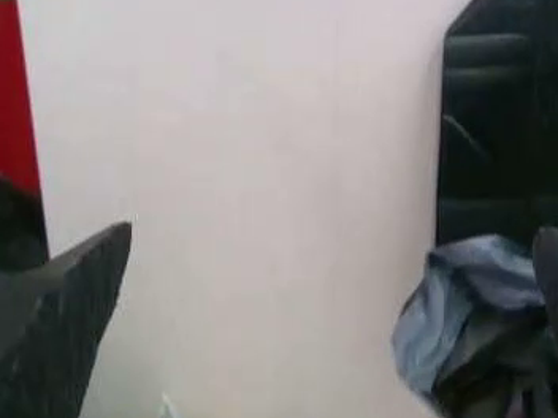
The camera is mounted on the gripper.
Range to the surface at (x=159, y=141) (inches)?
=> 22.6 in
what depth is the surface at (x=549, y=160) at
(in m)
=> 0.501 m
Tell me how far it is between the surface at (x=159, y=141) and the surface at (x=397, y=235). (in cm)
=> 27.5 cm
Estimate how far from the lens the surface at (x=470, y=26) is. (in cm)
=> 49.6 cm
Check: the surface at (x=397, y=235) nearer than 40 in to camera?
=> Yes
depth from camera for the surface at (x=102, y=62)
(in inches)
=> 22.2 in
